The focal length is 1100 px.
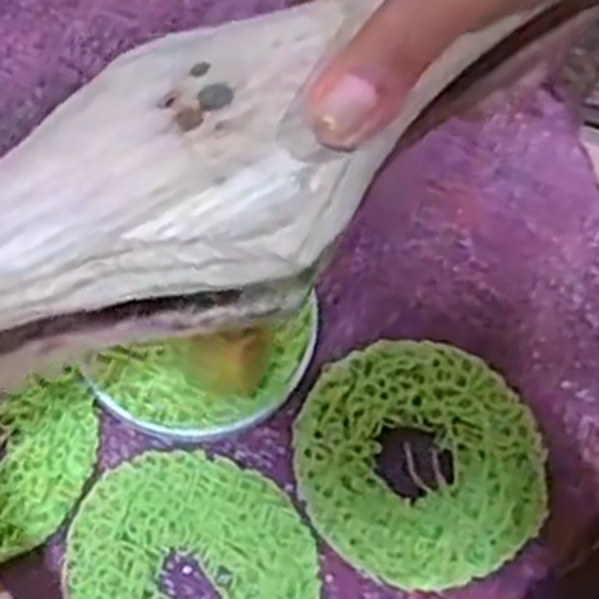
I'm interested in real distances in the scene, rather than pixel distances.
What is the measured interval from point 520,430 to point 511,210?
86 millimetres

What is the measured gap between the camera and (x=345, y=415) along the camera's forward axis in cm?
38.7

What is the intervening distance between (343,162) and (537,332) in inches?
6.97

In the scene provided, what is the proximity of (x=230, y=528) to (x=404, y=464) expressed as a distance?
6.3cm

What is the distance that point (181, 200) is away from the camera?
244 millimetres

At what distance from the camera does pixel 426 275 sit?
16.26 inches

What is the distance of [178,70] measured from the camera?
259mm

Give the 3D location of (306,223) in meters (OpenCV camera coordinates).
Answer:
(0.001, -0.017, 0.252)

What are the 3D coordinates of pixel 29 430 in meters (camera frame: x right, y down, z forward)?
(-0.092, 0.045, 0.370)

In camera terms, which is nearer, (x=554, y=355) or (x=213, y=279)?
(x=213, y=279)

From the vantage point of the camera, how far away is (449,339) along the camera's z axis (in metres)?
0.407

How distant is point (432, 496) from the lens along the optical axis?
0.381m

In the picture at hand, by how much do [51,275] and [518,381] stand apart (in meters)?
0.213

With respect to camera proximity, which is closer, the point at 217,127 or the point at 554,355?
the point at 217,127

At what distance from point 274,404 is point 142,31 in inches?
6.44

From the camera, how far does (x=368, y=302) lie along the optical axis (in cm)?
40.6

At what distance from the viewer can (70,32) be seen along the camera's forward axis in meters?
0.430

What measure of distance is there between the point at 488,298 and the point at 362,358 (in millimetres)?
55

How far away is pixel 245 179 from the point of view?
0.248 metres

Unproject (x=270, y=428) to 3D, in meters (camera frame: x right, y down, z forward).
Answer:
(-0.011, 0.044, 0.385)
